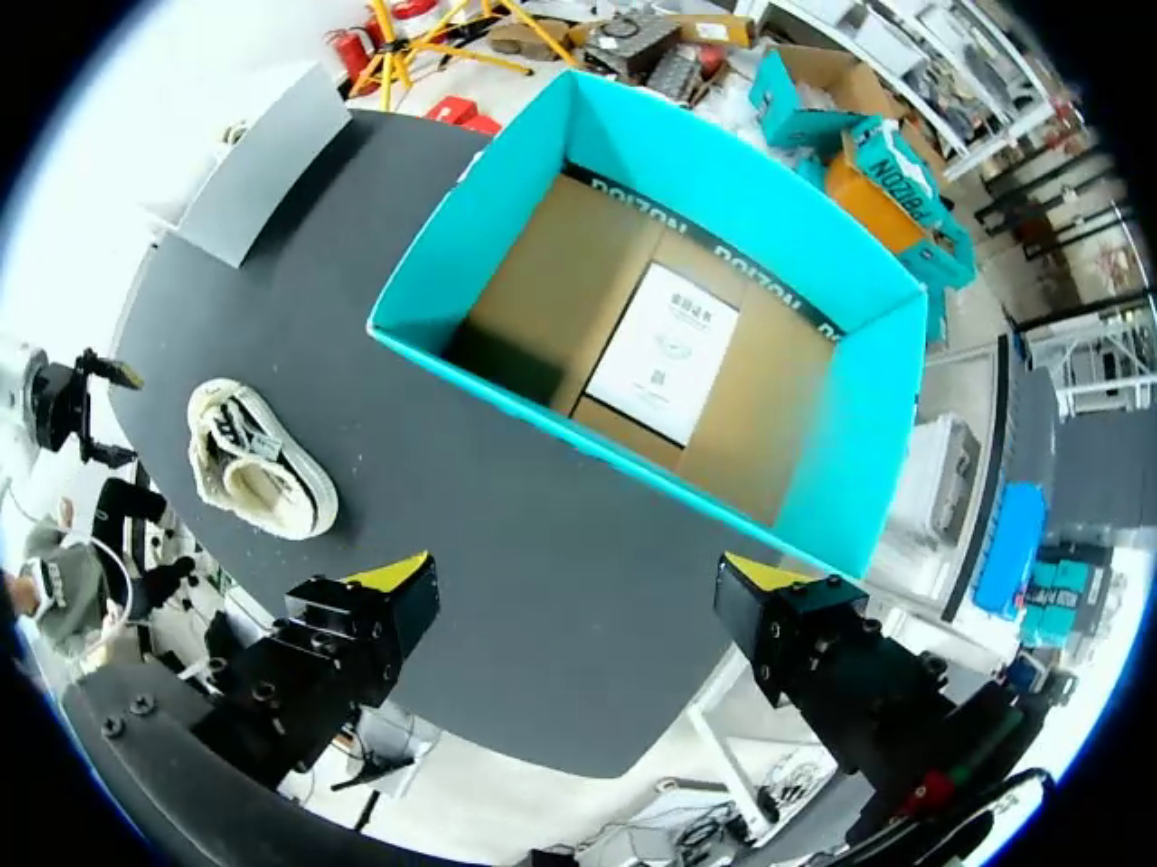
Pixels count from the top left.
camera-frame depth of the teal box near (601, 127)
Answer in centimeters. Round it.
28 centimeters
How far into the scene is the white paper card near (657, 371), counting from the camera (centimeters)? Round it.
37 centimeters
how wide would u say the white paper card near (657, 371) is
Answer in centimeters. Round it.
11 centimeters
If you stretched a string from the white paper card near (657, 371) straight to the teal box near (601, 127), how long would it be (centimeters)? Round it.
26 centimeters
